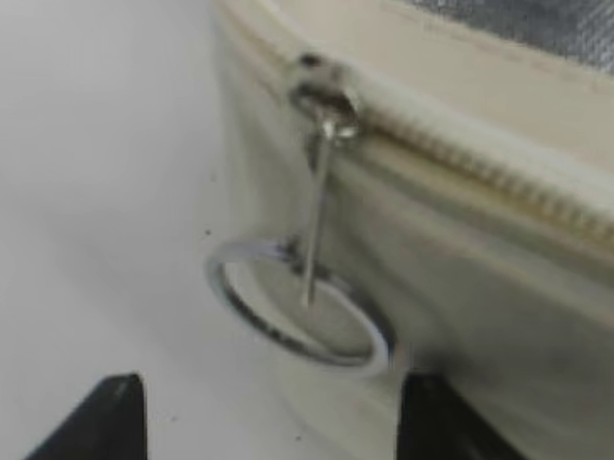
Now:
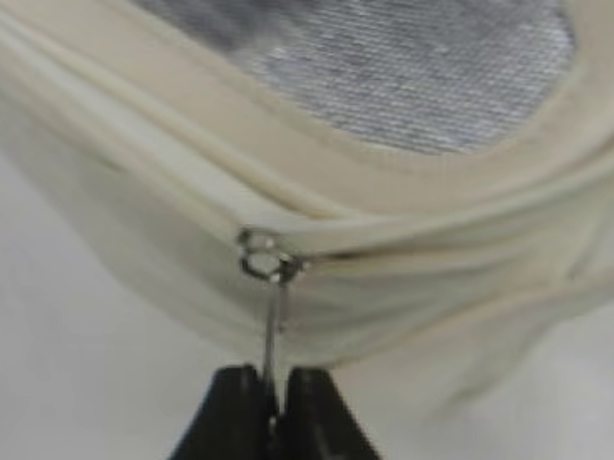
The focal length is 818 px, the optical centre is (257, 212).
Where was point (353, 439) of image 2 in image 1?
on the gripper
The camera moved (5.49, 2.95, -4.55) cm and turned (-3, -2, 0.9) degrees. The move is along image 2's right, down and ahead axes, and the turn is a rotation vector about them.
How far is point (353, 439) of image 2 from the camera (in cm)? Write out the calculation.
Same point in image 1: it moves with the camera, so can't triangulate
Depth by eye ≈ 9.7 cm
